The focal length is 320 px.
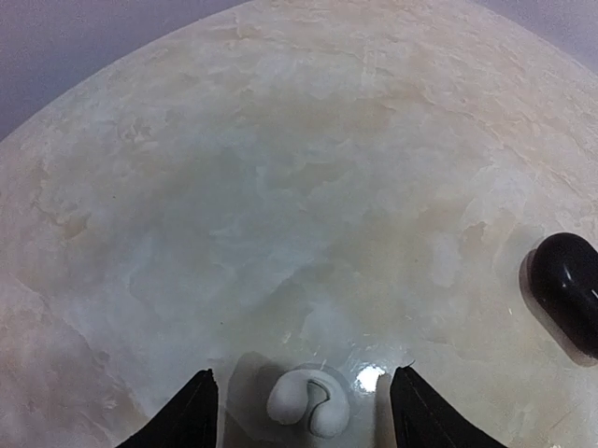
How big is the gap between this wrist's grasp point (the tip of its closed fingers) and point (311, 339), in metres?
0.023

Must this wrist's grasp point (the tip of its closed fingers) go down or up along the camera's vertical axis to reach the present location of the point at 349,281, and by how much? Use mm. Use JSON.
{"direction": "up", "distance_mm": 29}

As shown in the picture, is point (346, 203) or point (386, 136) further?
point (386, 136)

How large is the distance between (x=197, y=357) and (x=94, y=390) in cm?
5.2

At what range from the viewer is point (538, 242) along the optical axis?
0.128 meters

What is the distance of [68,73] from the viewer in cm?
25.2

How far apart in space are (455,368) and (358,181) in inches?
3.71

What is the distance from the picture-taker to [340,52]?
215mm

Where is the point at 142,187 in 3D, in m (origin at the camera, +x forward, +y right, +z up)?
(0.157, -0.085, 0.019)

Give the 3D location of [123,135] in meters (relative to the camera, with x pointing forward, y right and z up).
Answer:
(0.181, -0.115, 0.057)

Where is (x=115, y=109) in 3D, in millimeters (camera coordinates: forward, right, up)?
(199, -137, 84)

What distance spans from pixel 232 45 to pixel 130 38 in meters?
0.151

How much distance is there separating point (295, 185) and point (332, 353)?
7.9cm

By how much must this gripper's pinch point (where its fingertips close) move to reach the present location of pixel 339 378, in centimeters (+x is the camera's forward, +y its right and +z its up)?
(1.3, 1.3, -0.4)

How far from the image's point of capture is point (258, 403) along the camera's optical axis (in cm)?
10.2

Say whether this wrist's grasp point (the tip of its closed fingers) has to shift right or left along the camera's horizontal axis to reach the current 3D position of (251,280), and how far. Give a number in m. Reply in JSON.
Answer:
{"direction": "left", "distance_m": 0.021}

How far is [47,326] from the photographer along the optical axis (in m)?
0.117

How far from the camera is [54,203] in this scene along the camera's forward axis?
0.511 ft

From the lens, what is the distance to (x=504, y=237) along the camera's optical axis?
13.0 cm

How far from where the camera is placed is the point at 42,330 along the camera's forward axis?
0.115 metres

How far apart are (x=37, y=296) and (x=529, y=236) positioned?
0.829 feet

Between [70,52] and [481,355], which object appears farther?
[70,52]

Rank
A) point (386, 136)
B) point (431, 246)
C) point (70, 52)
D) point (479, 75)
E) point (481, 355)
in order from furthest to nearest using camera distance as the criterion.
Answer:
point (70, 52) > point (479, 75) > point (386, 136) > point (431, 246) > point (481, 355)

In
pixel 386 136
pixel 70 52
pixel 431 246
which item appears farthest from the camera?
pixel 70 52

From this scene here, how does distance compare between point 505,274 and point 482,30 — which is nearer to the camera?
point 505,274

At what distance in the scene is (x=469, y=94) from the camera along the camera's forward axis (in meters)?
0.186
